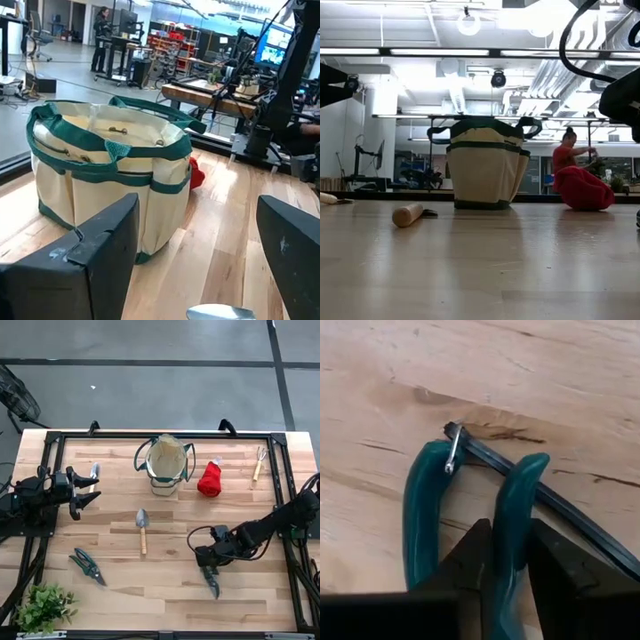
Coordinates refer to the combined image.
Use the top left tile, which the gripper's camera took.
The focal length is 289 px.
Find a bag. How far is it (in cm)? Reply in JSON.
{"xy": [109, 169], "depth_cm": 28.0}
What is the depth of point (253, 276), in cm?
36.0
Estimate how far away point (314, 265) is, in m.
0.071
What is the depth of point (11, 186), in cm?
43.4
